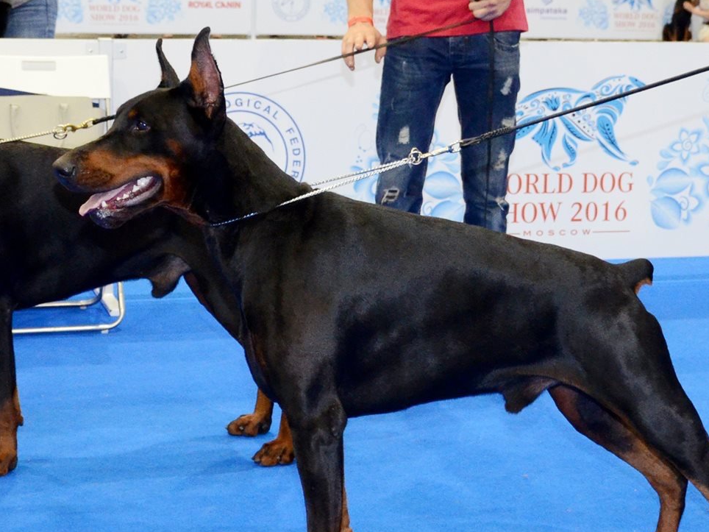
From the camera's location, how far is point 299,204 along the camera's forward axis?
2308 mm

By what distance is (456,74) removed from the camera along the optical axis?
10.9 feet

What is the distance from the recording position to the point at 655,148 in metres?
5.10

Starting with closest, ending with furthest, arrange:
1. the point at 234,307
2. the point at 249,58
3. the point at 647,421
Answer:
1. the point at 647,421
2. the point at 234,307
3. the point at 249,58

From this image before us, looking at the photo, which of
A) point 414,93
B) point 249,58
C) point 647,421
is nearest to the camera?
point 647,421

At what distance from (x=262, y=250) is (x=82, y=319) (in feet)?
8.11

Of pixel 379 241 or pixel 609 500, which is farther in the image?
pixel 609 500

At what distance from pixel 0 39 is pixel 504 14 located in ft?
7.36

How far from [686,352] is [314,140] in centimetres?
170

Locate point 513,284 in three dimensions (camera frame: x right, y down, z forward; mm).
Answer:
(290, 33, 2241)

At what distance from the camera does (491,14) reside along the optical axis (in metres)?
3.15

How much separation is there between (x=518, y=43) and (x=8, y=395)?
1603 millimetres

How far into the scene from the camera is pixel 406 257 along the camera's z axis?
2.28 m

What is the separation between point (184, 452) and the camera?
3269 mm

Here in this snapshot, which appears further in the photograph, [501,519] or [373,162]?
[373,162]

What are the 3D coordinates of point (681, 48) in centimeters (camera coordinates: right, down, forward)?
(139, -93, 514)

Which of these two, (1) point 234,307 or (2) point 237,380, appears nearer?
(1) point 234,307

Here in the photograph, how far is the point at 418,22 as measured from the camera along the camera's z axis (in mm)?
3282

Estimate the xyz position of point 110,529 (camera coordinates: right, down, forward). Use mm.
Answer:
(-533, 576, 2794)

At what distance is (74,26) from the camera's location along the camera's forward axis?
35.0 feet

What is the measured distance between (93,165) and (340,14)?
30.7 ft

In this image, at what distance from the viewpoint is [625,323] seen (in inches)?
86.2

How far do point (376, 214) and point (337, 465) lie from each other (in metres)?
0.47
